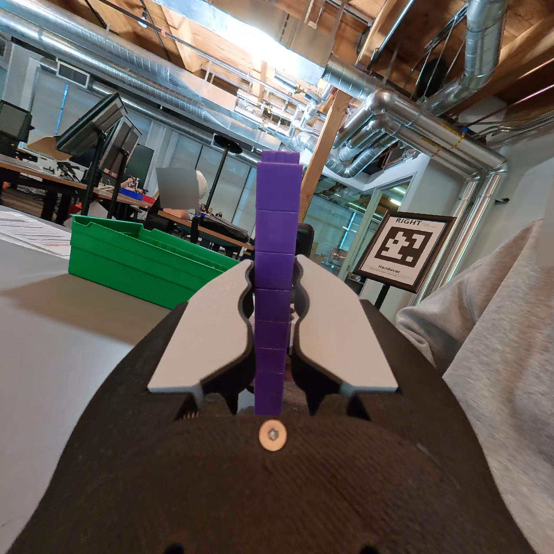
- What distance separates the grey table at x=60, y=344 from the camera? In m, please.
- 0.24 m
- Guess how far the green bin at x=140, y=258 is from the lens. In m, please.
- 0.39 m
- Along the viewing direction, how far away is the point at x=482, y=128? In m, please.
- 2.71 m
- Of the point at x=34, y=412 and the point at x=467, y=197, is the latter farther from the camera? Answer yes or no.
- Yes
